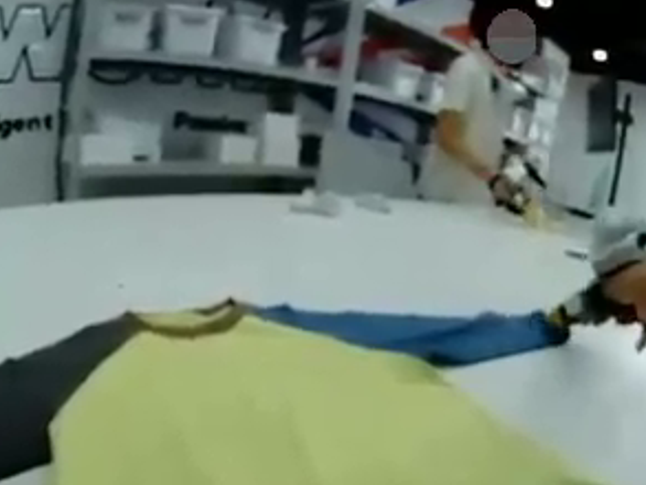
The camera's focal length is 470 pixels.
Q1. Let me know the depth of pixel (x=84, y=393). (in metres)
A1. 0.311 m.

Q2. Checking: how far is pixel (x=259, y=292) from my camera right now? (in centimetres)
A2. 58.3 cm.

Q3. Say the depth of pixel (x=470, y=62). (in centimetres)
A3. 173.9 cm.

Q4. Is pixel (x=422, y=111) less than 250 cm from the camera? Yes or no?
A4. No.

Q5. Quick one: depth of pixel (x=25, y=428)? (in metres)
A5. 0.259 m.

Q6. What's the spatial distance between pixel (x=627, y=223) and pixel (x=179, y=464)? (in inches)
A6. 20.8 in.

